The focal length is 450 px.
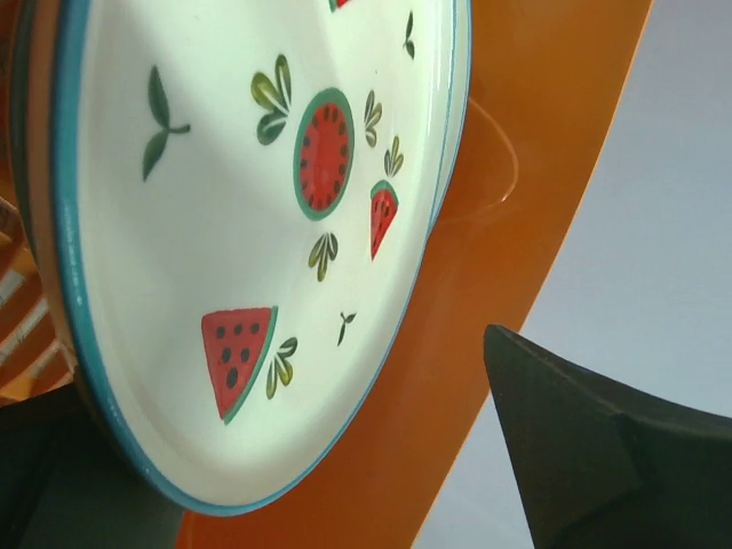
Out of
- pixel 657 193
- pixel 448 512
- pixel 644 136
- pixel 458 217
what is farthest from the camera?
pixel 448 512

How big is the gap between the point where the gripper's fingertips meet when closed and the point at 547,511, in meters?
0.075

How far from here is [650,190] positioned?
0.344m

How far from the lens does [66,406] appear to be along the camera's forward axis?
78 millimetres

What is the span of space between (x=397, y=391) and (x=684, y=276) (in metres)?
0.321

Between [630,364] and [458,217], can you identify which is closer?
[458,217]

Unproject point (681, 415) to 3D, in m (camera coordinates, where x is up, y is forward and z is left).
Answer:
(-0.023, 0.075, -0.055)

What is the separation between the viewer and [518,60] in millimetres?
231

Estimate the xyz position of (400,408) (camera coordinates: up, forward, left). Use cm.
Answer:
(-7.1, 24.4, -2.4)

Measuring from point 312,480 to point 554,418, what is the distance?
0.557ft

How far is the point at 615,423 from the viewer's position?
2.91 inches

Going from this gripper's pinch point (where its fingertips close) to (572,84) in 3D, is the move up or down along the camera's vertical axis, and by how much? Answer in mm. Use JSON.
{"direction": "up", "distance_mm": 117}

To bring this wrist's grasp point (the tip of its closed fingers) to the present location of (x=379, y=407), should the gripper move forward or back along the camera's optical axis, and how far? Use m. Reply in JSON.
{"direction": "forward", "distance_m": 0.096}

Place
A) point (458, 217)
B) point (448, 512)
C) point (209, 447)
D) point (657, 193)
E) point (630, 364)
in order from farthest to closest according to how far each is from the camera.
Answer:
point (448, 512), point (630, 364), point (657, 193), point (458, 217), point (209, 447)

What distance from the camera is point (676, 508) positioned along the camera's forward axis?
0.062 metres

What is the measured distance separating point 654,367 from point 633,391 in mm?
580

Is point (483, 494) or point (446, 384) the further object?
point (483, 494)

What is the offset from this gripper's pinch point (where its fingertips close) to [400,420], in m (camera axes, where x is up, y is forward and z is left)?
(-0.058, 0.092, -0.025)

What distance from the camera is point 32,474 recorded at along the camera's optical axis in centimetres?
6.3

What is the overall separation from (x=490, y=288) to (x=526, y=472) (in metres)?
0.164

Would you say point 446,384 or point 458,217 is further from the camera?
point 458,217

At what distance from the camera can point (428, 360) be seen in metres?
0.254

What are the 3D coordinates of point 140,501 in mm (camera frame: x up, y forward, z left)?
(-47, 94, 46)

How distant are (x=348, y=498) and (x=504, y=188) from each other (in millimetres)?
200

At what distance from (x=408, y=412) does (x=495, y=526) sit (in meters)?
0.827

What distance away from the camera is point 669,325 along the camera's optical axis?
473 mm

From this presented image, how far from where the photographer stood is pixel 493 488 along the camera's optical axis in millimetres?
935
